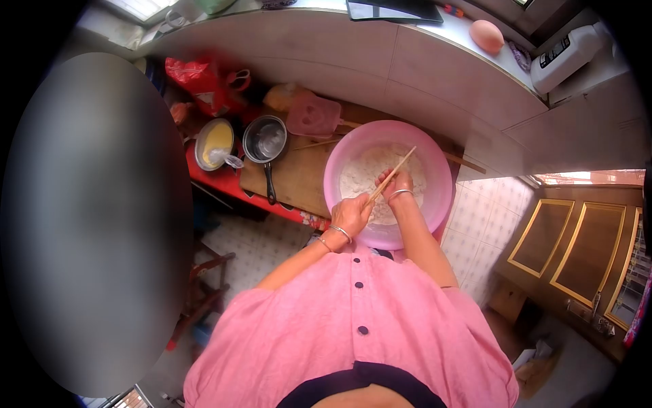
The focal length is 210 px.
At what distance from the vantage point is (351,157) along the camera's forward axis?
59.5 centimetres

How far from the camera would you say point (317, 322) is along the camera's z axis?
0.728 ft

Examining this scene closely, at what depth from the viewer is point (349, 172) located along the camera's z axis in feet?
1.971

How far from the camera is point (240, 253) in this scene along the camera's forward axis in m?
1.500

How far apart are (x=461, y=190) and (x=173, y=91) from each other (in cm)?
177.5

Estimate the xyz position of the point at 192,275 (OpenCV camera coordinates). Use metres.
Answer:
(-0.953, 0.428, 1.046)

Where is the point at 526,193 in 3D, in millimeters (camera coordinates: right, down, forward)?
(1601, -134, 1268)

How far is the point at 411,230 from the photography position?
0.417m

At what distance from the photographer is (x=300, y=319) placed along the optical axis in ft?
0.750

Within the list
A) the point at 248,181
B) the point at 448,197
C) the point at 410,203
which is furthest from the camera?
the point at 248,181

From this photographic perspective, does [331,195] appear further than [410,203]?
Yes

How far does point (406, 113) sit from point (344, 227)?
1.338ft

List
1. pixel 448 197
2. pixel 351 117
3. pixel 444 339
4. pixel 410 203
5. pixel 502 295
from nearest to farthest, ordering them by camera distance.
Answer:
pixel 444 339
pixel 410 203
pixel 448 197
pixel 351 117
pixel 502 295

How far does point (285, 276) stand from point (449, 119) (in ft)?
2.045

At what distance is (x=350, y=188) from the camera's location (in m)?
0.608

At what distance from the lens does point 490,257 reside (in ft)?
4.422

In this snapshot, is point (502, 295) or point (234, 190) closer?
point (234, 190)

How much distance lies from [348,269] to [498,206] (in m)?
1.546

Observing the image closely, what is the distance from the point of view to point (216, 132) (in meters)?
0.706

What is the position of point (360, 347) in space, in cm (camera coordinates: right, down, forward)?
(2.0, 13.9, 17.8)

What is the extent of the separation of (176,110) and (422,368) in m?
1.001

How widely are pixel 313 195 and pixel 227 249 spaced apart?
1.240 meters

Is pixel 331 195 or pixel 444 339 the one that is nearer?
pixel 444 339
